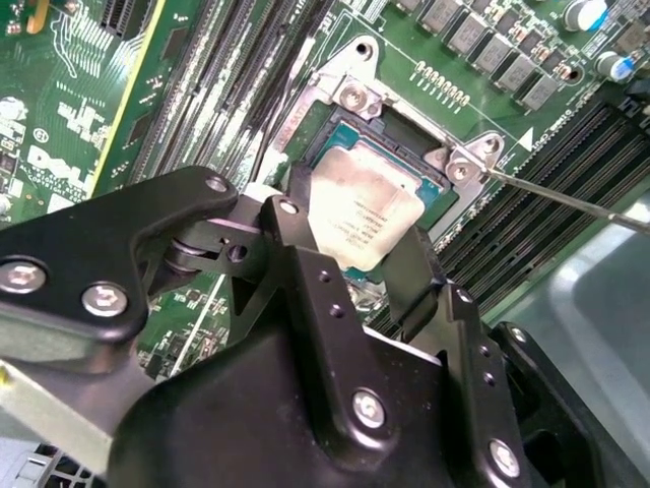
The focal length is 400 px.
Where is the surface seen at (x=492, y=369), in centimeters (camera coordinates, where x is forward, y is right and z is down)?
(9.2, 3.9, 3.0)

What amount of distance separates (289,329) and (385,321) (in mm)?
118

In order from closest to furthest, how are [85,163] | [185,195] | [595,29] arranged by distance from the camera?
[185,195], [595,29], [85,163]

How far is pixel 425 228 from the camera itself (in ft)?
0.537

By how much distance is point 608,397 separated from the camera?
5.25 inches

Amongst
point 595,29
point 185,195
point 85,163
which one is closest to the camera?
point 185,195

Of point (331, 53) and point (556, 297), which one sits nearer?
point (331, 53)

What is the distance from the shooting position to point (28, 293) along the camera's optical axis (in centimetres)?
6.0

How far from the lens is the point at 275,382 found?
0.225ft

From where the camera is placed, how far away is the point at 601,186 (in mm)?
150

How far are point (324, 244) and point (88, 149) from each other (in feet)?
0.316

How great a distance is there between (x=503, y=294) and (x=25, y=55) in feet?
0.672

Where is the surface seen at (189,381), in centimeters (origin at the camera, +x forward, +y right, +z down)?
(6.2, -2.1, 2.2)

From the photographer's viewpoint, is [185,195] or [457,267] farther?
[457,267]

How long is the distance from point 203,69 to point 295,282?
0.087 m

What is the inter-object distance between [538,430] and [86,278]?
0.106 m

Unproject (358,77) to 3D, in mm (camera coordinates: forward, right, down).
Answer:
(132, 11, -54)

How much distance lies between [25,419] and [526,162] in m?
0.159

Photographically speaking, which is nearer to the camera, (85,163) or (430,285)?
(430,285)

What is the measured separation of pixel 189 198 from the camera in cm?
9.7

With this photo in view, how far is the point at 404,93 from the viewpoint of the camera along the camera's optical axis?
0.137 m

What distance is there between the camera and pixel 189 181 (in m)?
0.103

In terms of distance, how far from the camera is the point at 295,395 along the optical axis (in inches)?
2.68
